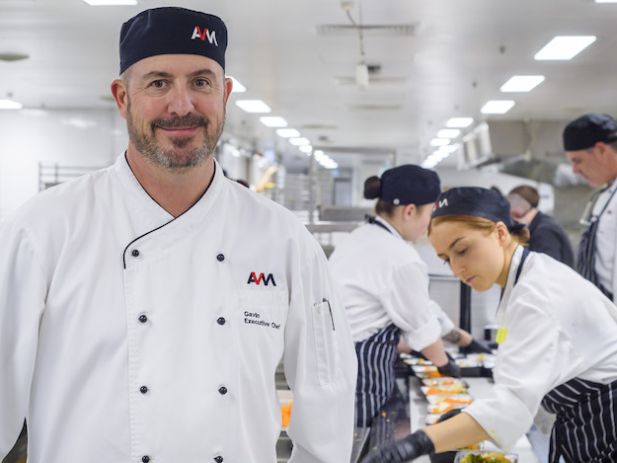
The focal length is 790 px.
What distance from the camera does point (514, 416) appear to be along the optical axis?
1968mm

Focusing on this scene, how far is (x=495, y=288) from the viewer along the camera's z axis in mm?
5293

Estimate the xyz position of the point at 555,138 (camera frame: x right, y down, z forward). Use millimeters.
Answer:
(3801, -1430, 12120)

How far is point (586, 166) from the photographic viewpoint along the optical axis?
380cm

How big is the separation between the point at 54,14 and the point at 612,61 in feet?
15.7

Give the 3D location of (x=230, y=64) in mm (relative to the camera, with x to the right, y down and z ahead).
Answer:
(-727, -1555, 7329)

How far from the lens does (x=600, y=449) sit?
6.84 feet

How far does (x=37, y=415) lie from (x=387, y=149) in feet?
12.5

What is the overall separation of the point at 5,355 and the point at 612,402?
1495 millimetres

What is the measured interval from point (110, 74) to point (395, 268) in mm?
5896

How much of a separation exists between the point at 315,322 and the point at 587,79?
7.36 metres

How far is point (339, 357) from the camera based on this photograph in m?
1.61

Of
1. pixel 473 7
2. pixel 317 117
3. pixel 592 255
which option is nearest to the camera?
pixel 592 255

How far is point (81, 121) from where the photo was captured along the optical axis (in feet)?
37.5

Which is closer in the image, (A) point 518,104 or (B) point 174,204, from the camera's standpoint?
(B) point 174,204

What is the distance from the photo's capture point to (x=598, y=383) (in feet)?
6.75

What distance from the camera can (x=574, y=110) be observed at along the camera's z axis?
11.0 meters

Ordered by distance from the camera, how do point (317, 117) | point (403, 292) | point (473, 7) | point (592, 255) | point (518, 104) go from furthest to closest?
1. point (317, 117)
2. point (518, 104)
3. point (473, 7)
4. point (592, 255)
5. point (403, 292)

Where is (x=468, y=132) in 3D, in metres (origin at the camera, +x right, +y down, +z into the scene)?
(2.89, -1.79, 14.23)

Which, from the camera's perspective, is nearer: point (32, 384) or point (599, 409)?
point (32, 384)

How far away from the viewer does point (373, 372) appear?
9.51 feet

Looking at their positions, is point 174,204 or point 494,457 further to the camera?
point 494,457

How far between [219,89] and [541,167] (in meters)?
11.4
